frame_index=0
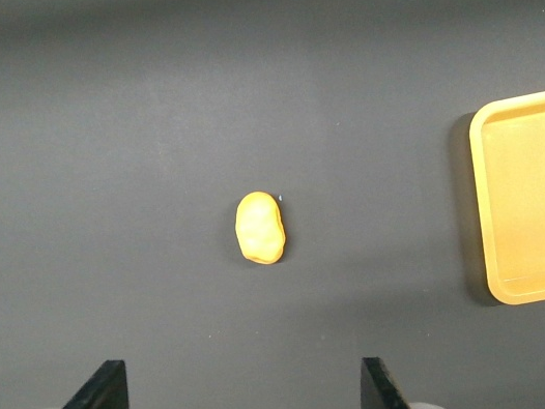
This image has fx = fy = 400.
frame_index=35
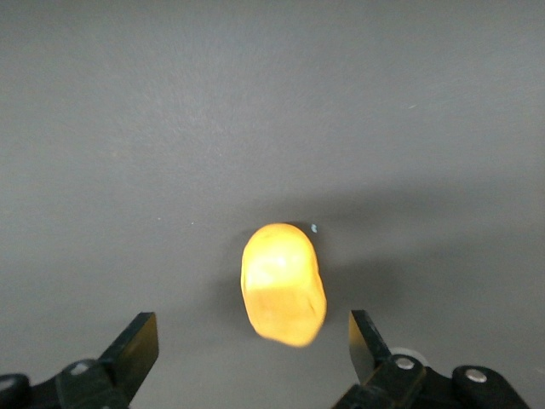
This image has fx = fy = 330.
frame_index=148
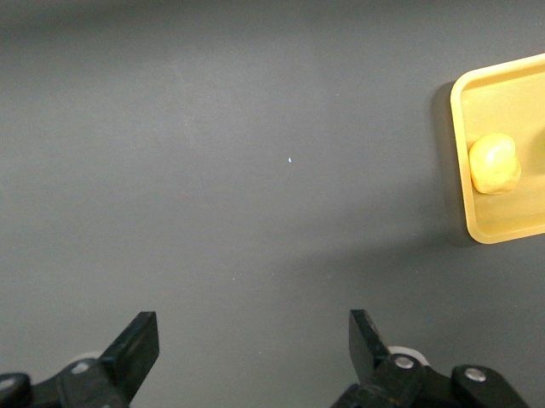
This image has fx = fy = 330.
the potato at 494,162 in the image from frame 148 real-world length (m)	0.087
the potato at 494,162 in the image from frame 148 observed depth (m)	0.463
